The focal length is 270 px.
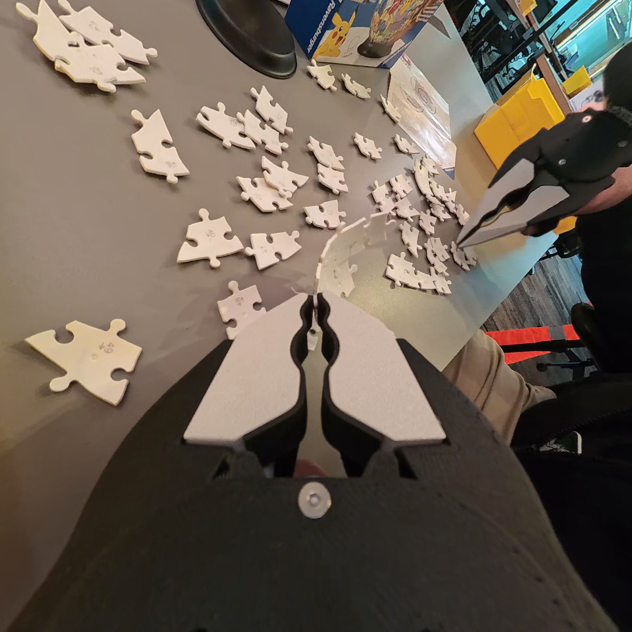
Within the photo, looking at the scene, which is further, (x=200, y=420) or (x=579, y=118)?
(x=579, y=118)

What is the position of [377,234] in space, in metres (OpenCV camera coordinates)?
(0.042, -0.056, 0.182)

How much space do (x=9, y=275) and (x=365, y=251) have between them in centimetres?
21.8

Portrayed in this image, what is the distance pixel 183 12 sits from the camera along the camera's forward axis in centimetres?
19.8

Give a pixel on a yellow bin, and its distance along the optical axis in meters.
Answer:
(516,126), 0.495 meters

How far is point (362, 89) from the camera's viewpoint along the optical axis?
316mm

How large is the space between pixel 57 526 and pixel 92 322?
7.7 centimetres

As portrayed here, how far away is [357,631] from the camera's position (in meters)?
0.036

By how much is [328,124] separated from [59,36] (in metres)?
0.197

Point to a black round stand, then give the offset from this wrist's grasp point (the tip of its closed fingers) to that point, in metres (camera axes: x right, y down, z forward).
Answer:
(246, 31), offset (-0.056, -0.218, 0.070)

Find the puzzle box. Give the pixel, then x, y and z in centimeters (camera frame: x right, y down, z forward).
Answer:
(359,27), at (4.5, -29.9, 27.5)

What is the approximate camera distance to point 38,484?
97 mm

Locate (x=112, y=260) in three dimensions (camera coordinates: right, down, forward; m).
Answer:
(-0.099, -0.027, 0.129)

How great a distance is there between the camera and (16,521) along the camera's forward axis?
0.092 meters

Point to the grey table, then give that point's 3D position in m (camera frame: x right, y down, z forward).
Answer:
[85, 222], at (-0.110, -0.045, 0.127)

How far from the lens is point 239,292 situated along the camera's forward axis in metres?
0.158

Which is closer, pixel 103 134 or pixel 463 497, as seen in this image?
pixel 463 497

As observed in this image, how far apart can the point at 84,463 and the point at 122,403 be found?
0.079 feet

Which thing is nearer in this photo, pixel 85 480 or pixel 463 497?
pixel 463 497

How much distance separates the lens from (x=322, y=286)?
0.155 meters

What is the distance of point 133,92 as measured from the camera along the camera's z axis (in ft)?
0.519
